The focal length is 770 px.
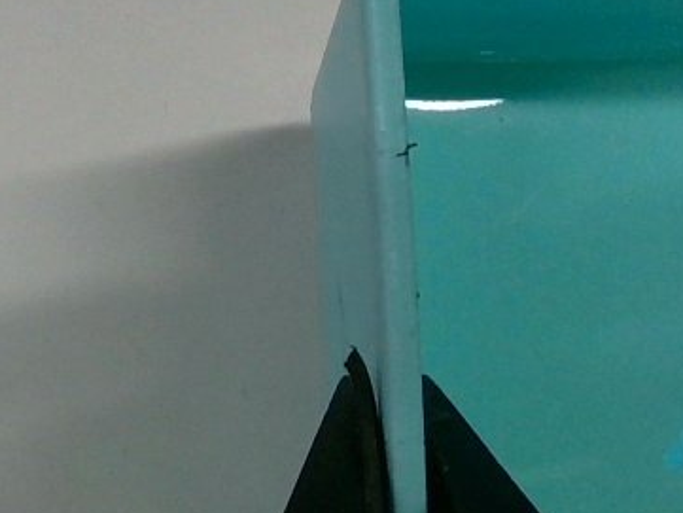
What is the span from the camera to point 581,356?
18.1cm

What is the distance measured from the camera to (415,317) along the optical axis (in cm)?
8.3

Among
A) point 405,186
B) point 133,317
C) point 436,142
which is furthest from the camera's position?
point 133,317

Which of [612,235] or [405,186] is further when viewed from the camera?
[612,235]

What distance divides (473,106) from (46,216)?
0.117 metres

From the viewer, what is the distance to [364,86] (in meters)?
0.081

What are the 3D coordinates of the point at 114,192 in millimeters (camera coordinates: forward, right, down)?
(207, -63, -18)

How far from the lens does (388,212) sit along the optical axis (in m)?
0.080

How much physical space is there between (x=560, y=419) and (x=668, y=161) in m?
0.068

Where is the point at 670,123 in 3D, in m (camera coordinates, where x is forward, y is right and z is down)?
(0.186, 0.080, -0.032)

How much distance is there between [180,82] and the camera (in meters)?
0.204

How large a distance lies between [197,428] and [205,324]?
28mm

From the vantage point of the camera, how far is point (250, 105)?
21.0 cm

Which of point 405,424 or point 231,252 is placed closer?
point 405,424

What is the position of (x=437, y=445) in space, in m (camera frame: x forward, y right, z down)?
(0.081, 0.010, 0.020)

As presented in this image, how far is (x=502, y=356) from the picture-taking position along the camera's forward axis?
6.99 inches

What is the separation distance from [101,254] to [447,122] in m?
0.100

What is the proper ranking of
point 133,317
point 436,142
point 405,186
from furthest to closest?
1. point 133,317
2. point 436,142
3. point 405,186

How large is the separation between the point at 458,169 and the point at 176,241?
0.081 metres

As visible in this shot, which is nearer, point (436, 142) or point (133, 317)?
point (436, 142)

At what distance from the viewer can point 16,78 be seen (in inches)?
7.95

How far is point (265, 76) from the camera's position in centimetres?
21.0

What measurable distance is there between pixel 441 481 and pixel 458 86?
119 mm
